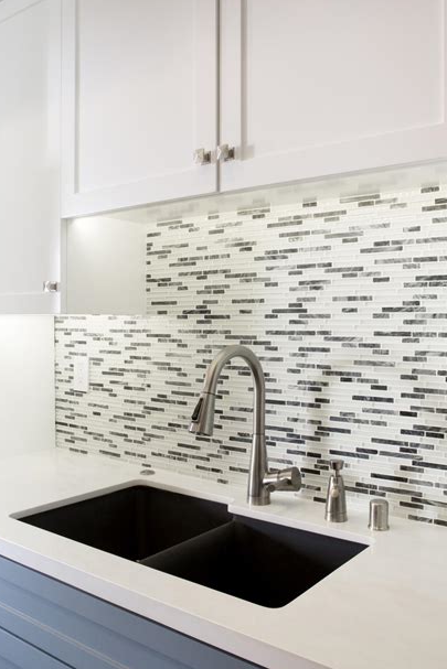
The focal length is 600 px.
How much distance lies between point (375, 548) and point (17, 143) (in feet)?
4.92

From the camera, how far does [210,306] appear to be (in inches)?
69.3

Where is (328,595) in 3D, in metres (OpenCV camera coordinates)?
(0.18, 0.44, 1.01)

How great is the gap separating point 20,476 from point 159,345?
0.58 meters

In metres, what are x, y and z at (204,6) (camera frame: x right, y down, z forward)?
(-0.04, -0.71, 1.32)

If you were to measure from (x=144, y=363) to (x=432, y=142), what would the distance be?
45.8 inches

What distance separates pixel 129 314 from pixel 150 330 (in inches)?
3.6

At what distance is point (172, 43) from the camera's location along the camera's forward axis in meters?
1.39

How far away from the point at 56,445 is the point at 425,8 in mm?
1801

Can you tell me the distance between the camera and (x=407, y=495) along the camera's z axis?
137 centimetres

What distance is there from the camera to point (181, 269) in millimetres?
1822

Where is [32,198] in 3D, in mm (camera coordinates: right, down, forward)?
(-561, -398, 1774)

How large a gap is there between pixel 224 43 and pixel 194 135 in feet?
0.64

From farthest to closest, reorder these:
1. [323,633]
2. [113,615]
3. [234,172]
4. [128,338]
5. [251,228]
[128,338] → [251,228] → [234,172] → [113,615] → [323,633]

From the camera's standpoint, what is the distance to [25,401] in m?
2.13

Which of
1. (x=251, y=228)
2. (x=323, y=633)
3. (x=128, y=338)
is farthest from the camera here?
(x=128, y=338)

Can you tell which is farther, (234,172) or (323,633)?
(234,172)

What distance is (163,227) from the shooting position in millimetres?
1866

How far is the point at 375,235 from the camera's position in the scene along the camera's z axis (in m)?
1.42

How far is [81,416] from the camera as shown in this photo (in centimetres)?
213

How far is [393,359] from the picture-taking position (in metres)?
1.40

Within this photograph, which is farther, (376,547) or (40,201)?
(40,201)
